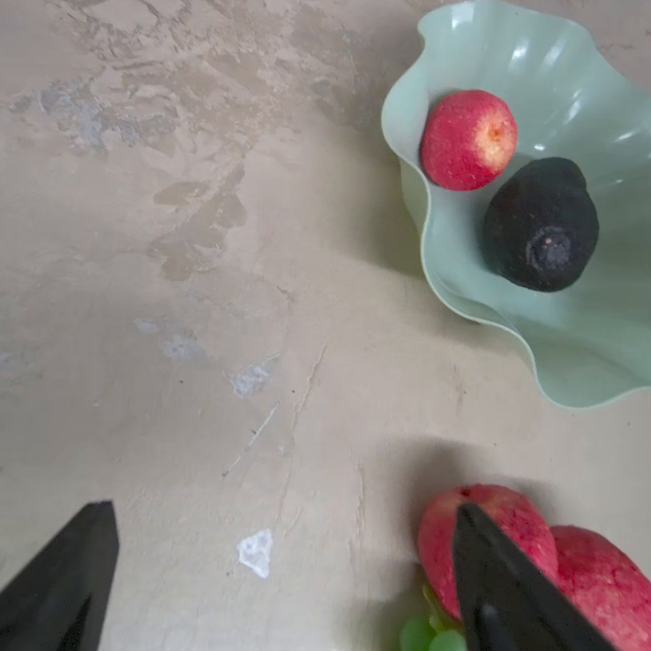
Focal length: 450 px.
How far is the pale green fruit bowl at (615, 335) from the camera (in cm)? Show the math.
Real size ≈ 22.0 cm
Edges: (498, 0), (615, 398)
Size in the image = √((615 − 498)² + (398 − 0)²) = 415 px
Distance = focal length × real size / size in the image = 450 × 22.0 / 415 = 23.9 cm
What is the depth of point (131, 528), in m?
0.19
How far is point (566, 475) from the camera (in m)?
0.27
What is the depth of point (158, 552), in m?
0.19
